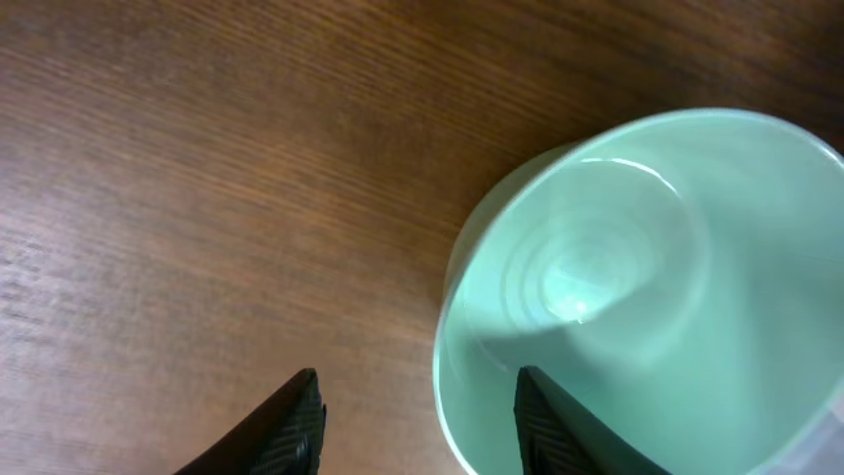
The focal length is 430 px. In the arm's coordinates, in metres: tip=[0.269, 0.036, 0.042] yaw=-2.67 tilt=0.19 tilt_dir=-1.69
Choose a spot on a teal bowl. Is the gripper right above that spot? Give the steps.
Teal bowl: at (646, 272)
Going straight down, the gripper lands at: (403, 291)
Error right in the image ≈ 0.084 m
Error up in the image ≈ 0.008 m
Image right, in the arm's axes = (cos(yaw), sin(yaw)) = (cos(-2.67), sin(-2.67)) = (-0.891, -0.454)
Image up, in the arm's axes = (-sin(yaw), cos(yaw)) = (0.454, -0.891)
Move = error right × image right + error up × image up = 0.084 × (-0.891, -0.454) + 0.008 × (0.454, -0.891) = (-0.071, -0.045) m
Target = tip + move = (0.269, 0.036) + (-0.071, -0.045) = (0.198, -0.009) m
Length of the move = √((-0.071)² + (-0.045)²) = 0.084 m
Lined up (within 0.02 m)? 0.084 ≥ 0.02, so no
